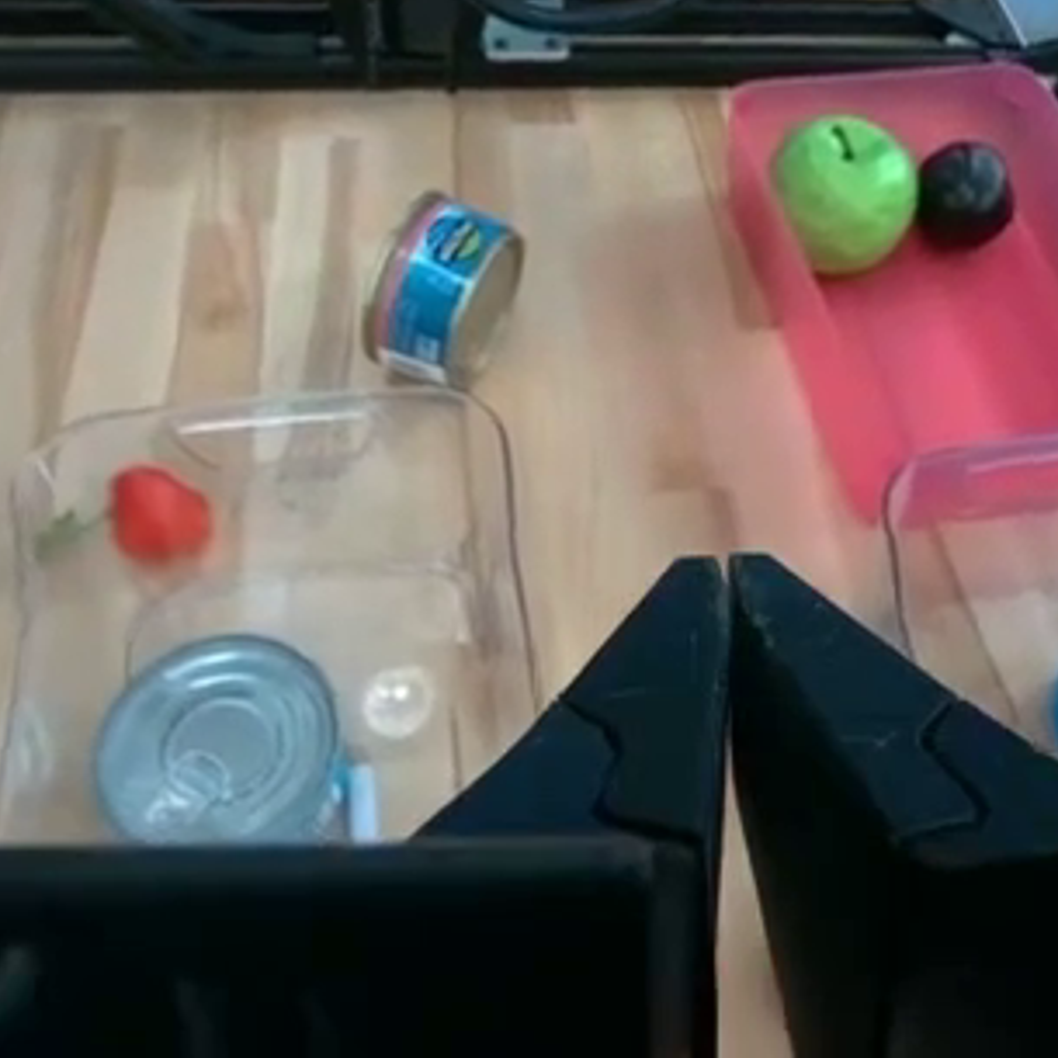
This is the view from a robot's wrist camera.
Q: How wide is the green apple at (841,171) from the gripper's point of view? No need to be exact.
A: 0.07 metres
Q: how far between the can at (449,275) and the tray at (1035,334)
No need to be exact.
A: 0.32 metres
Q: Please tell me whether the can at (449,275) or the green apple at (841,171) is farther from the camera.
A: the green apple
